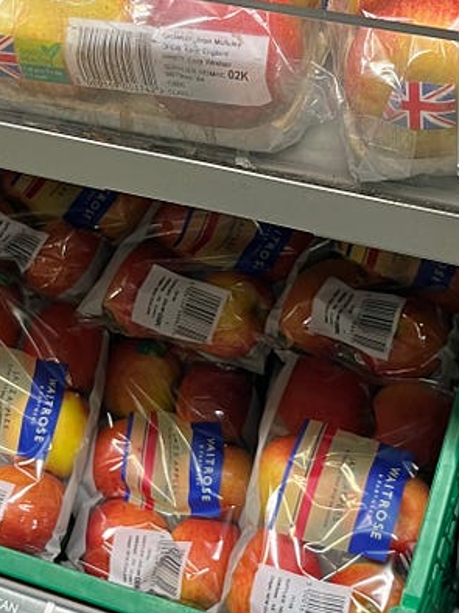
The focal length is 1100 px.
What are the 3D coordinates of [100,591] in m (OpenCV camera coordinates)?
(-0.11, 0.24, 0.96)

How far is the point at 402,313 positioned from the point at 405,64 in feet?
1.35

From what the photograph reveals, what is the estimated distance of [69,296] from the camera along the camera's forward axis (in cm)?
119

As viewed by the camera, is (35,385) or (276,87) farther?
(35,385)

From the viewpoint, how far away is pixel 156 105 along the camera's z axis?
73cm

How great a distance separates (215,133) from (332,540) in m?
0.41

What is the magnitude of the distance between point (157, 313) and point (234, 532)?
229mm

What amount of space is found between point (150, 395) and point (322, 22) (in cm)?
54

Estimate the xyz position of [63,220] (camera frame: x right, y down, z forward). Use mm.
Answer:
(-179, -94, 1205)

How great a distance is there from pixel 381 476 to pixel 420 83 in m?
0.44

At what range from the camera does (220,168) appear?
2.37ft

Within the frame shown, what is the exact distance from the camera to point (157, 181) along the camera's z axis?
2.46 feet

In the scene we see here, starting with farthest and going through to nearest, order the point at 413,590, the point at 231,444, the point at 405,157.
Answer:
the point at 231,444 > the point at 413,590 > the point at 405,157

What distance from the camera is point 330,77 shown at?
2.35ft

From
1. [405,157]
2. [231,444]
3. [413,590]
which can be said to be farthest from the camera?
[231,444]

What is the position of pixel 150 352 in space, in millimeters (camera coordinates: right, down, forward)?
(-81, 47, 1146)

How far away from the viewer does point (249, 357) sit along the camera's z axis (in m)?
1.11

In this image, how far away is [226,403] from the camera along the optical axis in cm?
111

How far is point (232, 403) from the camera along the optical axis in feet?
3.63

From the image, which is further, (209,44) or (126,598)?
(126,598)

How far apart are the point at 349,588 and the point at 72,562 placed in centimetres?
29

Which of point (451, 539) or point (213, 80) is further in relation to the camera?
point (451, 539)

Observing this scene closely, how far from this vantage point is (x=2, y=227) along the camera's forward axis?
120 centimetres
